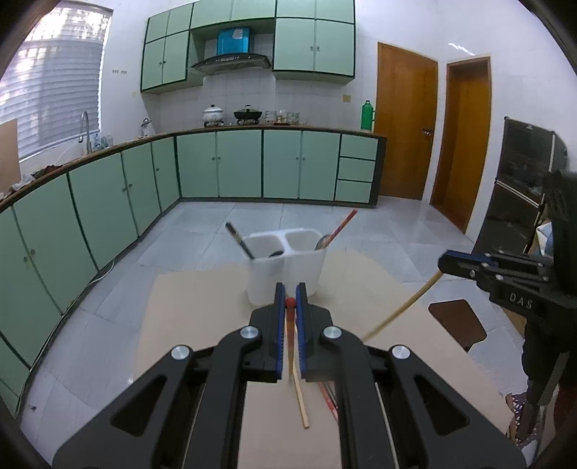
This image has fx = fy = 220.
In this image, the depth of the spot at pixel column 448, row 83 is roughly 1.72 m.
The camera sees the spot at pixel column 194, row 117 at a depth of 2.26 m.
Between the spot at pixel column 212, row 255 and the spot at pixel column 379, row 173, the one that comes first in depth is the spot at pixel column 212, row 255.
Looking at the spot at pixel column 391, row 109 and the spot at pixel column 423, row 248, the one further back is the spot at pixel column 391, row 109.
Measured point to point, the spot at pixel column 465, row 187 and the spot at pixel column 212, row 255 are 2.68 m apart.
